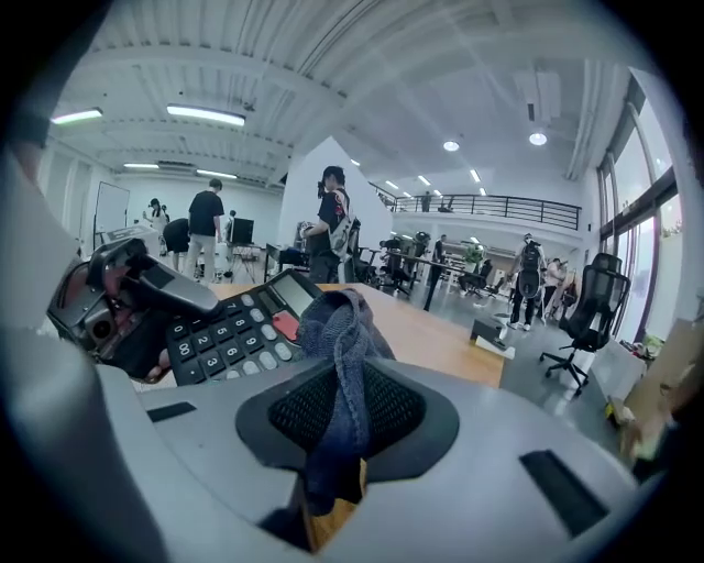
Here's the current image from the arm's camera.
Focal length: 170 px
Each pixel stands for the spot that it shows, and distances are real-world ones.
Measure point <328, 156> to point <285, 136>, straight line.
1.02 meters.
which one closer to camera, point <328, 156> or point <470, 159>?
Point <328, 156>.
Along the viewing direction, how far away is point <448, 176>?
5.01 meters.
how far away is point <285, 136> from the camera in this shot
2.56 meters.
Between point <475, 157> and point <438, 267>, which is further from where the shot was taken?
Point <475, 157>.
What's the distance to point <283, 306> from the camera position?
0.16 meters.
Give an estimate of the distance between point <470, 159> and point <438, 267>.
5.34 meters.
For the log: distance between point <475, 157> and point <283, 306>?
6.60 meters.
